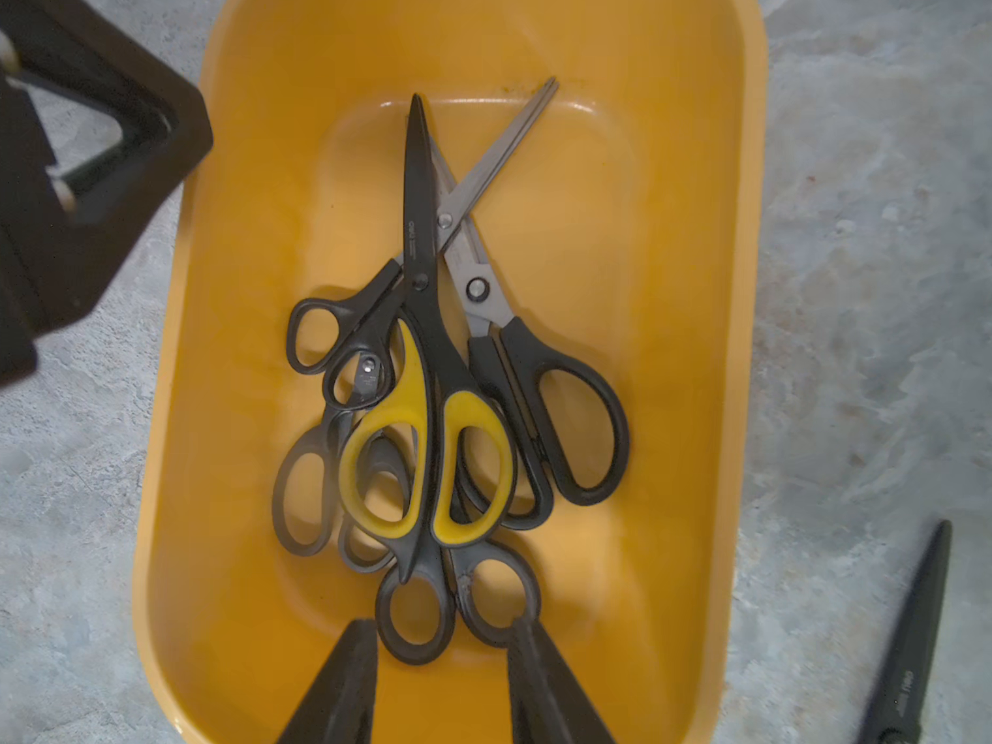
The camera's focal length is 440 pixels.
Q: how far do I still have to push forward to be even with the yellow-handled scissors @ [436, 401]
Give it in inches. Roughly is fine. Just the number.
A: 3
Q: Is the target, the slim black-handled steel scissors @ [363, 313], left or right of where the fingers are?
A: left
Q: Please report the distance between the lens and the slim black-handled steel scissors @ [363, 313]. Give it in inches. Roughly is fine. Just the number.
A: 7
